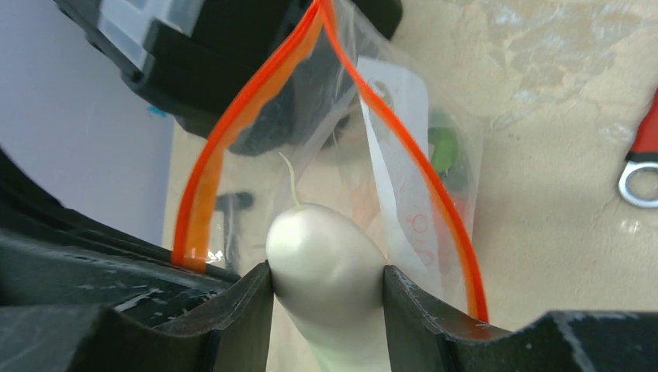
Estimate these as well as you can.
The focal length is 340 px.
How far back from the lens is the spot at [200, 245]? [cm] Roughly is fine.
13 centimetres.
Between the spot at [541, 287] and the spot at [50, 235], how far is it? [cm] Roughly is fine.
29 centimetres.
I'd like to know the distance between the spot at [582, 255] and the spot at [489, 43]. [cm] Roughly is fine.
19 centimetres.
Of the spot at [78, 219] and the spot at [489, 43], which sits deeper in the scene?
The spot at [489, 43].
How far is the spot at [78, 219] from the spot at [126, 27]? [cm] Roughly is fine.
17 centimetres.
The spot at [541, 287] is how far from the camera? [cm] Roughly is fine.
25 centimetres.
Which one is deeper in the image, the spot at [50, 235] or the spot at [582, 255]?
The spot at [582, 255].
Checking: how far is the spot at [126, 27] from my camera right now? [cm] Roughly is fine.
23 centimetres.
